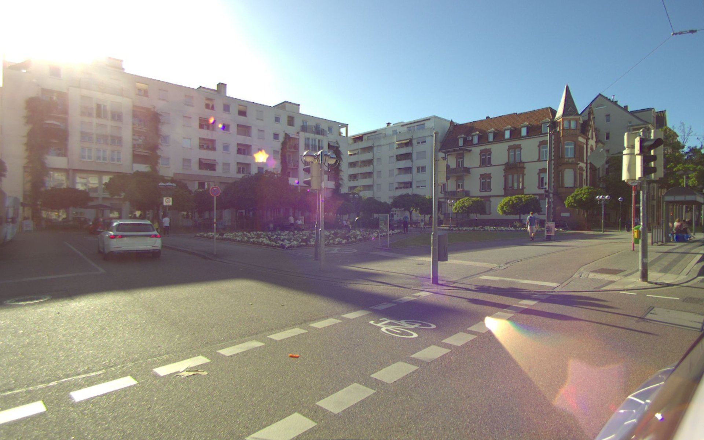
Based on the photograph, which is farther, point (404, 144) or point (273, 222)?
point (404, 144)

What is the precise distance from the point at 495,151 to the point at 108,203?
5682cm

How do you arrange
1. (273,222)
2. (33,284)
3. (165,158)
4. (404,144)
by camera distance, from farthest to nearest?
(404,144) → (165,158) → (273,222) → (33,284)

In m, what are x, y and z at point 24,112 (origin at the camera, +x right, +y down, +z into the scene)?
(-34.42, -10.61, 38.82)

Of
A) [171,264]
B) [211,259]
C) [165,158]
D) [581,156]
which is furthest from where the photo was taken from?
[581,156]

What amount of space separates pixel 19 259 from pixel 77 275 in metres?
5.94

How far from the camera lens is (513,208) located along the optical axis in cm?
4934

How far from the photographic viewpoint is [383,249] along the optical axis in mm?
16379

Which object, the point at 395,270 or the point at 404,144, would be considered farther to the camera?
the point at 404,144

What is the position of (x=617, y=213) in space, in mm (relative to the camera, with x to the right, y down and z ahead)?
(44866, -388, 60524)

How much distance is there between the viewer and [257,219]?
117ft

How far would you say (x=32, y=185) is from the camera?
128 ft

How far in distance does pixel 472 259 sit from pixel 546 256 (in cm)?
311

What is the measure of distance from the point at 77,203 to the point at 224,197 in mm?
16109

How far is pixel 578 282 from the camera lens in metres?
8.48

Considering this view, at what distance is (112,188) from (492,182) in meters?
53.0

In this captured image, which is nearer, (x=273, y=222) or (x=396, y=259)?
(x=396, y=259)

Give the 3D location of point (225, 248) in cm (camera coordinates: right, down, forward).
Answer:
(-551, 143, 1649)

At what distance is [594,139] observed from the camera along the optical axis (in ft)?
187

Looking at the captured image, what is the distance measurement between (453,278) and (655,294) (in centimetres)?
387

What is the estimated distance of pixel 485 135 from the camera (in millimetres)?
63045

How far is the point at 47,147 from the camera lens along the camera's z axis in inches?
1561

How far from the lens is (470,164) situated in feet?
208
